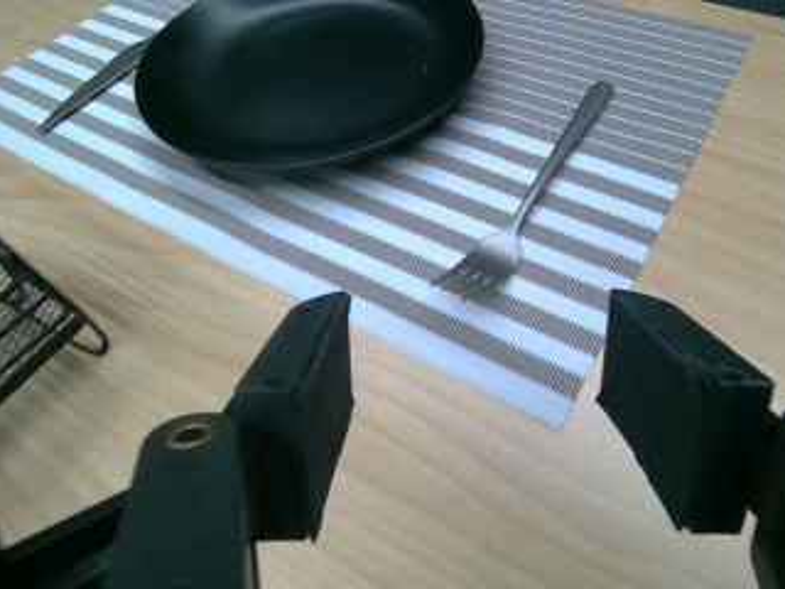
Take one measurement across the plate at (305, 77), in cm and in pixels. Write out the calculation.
Physical span: about 19.5 cm
Opposite edges: (136, 85), (464, 85)
Span in the image = 464 - 136 = 328 px
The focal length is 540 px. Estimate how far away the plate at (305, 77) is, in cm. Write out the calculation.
Distance from the camera = focal length * physical span / span in the image = 540 * 19.5 / 328 = 32.1 cm
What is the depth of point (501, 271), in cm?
25.4
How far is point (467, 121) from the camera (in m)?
0.314
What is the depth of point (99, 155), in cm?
32.2
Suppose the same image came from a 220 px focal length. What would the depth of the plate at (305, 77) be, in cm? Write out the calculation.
Distance from the camera = focal length * physical span / span in the image = 220 * 19.5 / 328 = 13.1 cm
